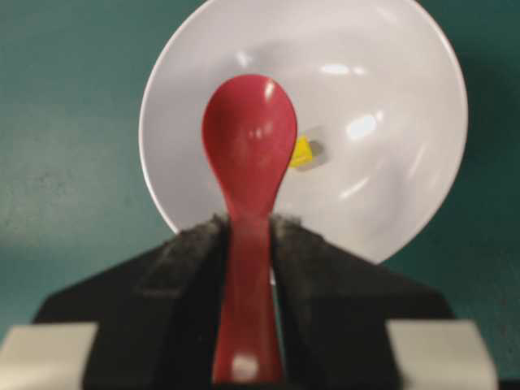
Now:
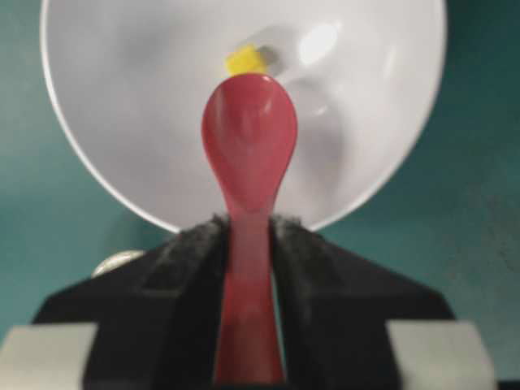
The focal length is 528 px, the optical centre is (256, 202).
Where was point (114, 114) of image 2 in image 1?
[183, 168]
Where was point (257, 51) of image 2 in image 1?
[308, 143]
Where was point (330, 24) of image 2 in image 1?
[370, 130]
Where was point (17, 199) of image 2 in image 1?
[67, 249]
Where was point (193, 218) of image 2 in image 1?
hidden
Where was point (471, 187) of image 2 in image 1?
[482, 287]
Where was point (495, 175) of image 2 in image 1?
[504, 279]
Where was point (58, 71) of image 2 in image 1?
[149, 123]
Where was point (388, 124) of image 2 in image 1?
[413, 203]
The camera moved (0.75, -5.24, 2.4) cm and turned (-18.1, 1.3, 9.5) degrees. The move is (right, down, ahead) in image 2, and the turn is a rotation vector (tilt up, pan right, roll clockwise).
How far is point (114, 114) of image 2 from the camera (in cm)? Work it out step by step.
In image 1: (183, 168)
Lens distortion: small
With the camera's turn undone = (183, 168) rotated by (18.1, -1.3, -9.5) degrees = (146, 6)
Shift in y = 6 − 114 = -108 px
Pixels from centre = 6 − 202 = -196 px
Depth = (focal length × move down − pixels from centre × move ahead) ÷ shift = (528 × (-5.24) − (-196) × 2.4) ÷ (-108) = (-2766.72 − (-470.4)) ÷ (-108) = -2296.32 ÷ (-108) = 21.3 cm
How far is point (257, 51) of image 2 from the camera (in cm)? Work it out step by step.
In image 1: (308, 143)
Lens distortion: small
With the camera's turn undone = (308, 143) rotated by (18.1, -1.3, -9.5) degrees = (274, -45)
Shift in y = -45 − 51 = -96 px
Pixels from centre = -45 − 202 = -247 px
Depth = (focal length × move down − pixels from centre × move ahead) ÷ shift = (528 × (-5.24) − (-247) × 2.4) ÷ (-96) = (-2766.72 − (-592.8)) ÷ (-96) = -2173.92 ÷ (-96) = 22.6 cm
